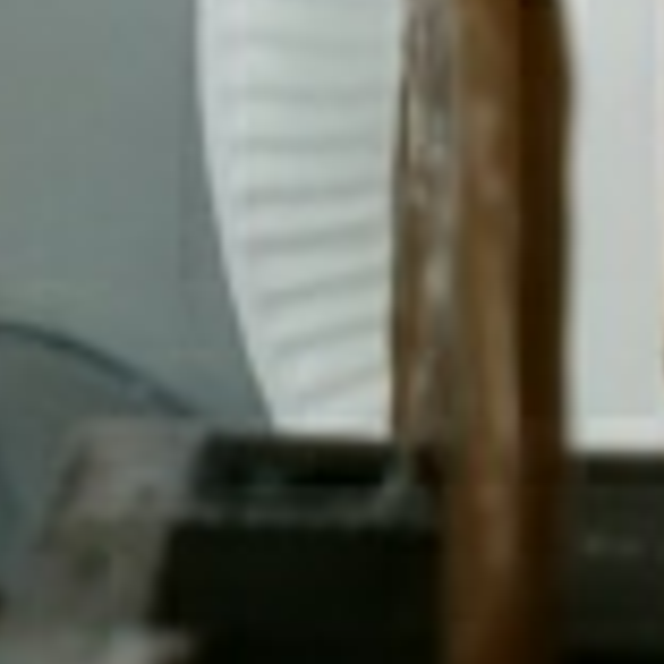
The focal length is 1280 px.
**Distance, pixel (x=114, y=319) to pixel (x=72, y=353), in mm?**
17

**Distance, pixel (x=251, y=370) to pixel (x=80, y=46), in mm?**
76

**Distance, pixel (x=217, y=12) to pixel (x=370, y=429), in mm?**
75

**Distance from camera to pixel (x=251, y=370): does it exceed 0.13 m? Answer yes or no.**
Yes.

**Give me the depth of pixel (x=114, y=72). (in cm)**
27

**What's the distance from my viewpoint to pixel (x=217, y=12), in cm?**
22

